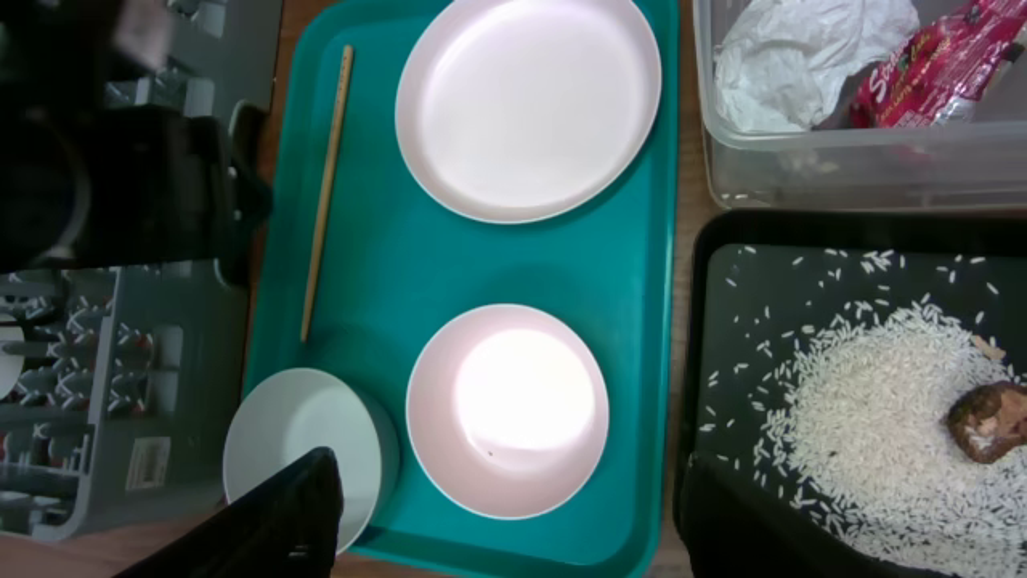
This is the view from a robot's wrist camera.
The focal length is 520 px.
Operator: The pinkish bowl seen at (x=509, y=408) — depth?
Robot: 334 mm
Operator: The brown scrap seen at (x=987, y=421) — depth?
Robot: 250 mm
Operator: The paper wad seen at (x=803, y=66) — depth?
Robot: 281 mm
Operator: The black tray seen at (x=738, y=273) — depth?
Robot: 313 mm
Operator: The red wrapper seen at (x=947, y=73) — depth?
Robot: 281 mm
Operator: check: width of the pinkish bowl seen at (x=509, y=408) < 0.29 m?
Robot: Yes
